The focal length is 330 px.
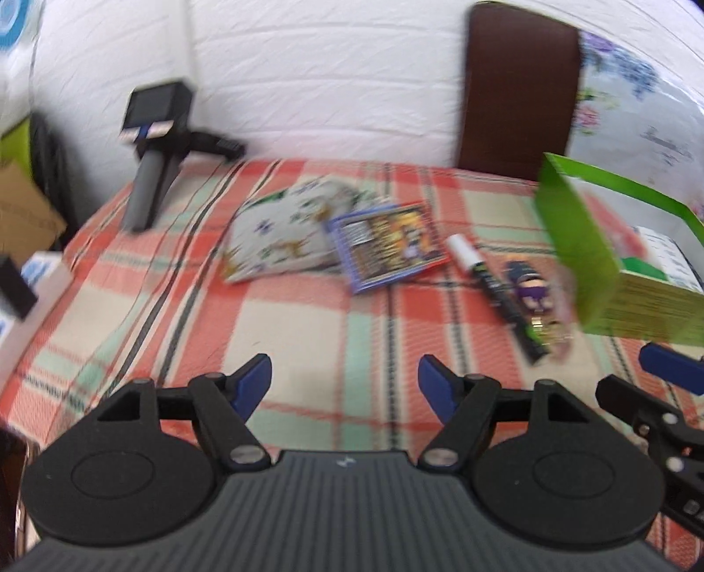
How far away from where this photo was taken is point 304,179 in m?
0.36

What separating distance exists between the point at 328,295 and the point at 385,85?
0.29m

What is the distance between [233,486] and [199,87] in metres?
0.47

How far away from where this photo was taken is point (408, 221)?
9.75 inches

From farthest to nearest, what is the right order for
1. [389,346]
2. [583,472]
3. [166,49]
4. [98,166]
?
[98,166]
[166,49]
[389,346]
[583,472]

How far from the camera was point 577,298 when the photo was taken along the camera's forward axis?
0.715 feet

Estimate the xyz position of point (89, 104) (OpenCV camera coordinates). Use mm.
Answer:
(-422, -298, 359)

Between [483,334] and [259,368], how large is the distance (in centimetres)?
15.7

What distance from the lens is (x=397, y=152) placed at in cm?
41.9

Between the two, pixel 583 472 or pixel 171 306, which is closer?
pixel 583 472

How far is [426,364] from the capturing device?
0.421 feet

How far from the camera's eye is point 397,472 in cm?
5.5

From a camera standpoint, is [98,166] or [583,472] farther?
[98,166]

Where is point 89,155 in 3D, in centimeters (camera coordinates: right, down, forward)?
(-45.5, -22.9, 42.7)

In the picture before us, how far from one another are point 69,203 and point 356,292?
541mm

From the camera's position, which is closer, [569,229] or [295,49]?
[569,229]

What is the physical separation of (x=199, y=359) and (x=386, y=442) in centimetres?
12.7

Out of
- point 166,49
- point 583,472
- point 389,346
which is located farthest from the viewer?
point 166,49

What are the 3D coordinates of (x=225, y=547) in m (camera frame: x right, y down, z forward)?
(-0.018, 0.040, 0.035)

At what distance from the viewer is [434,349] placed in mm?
203

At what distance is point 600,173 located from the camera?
0.28 m

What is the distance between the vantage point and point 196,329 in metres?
0.21

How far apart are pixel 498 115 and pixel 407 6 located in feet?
0.59
